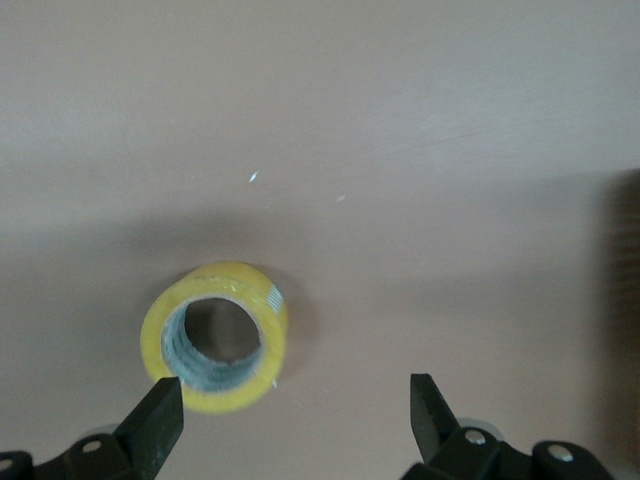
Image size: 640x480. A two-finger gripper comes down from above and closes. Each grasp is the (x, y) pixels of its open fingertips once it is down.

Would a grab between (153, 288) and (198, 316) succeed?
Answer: Yes

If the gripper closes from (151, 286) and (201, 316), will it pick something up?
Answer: Yes

